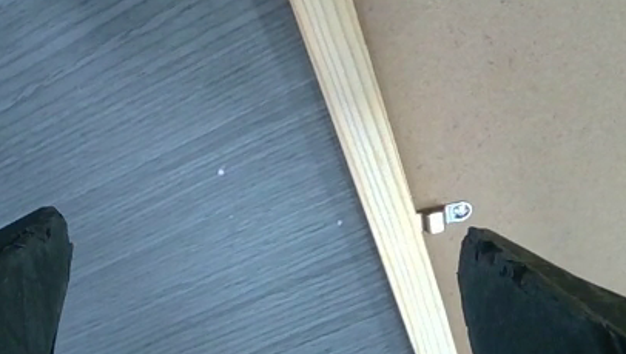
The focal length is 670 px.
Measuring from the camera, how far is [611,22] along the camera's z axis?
19.8 centimetres

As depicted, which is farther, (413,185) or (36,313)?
(413,185)

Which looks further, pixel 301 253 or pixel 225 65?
pixel 301 253

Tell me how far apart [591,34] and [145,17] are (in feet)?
0.43

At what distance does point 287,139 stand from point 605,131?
10.4 cm

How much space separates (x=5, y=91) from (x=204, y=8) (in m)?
0.06

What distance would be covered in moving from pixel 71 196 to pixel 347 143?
9.0 centimetres

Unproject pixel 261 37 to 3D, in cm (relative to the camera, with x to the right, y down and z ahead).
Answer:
(-1.5, -4.0, 18.7)

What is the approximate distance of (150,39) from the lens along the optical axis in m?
0.18

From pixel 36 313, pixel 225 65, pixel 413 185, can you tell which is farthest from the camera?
pixel 413 185

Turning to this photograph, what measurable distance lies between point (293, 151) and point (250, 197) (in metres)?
0.02

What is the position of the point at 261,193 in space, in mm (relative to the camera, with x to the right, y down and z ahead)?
(-17, 5, 218)

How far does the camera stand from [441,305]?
9.61 inches

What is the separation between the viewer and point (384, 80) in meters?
0.20

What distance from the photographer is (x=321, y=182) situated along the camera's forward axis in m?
0.22

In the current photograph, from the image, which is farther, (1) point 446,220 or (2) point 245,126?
(1) point 446,220

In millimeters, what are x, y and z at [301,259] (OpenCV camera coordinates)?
(-4, 29, 237)

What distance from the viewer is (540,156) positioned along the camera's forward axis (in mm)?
223

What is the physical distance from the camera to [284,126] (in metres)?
0.20

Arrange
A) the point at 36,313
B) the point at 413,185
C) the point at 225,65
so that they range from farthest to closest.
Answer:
1. the point at 413,185
2. the point at 225,65
3. the point at 36,313

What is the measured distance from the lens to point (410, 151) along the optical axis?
216mm

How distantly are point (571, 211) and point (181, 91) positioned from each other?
0.14m

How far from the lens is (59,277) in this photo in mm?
138
